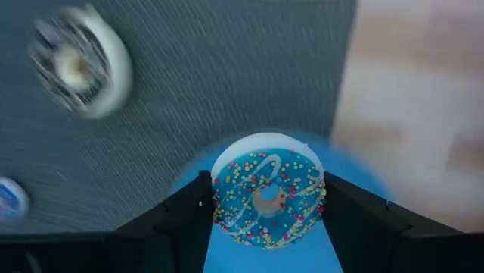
Determine whether the small teal-iced donut seen at x=268, y=183 is wider than 6 centimetres.
Nope
Checking: how far is the small teal-iced donut seen at x=268, y=183 from my camera right now in cm? Don't use digits.
Nine centimetres
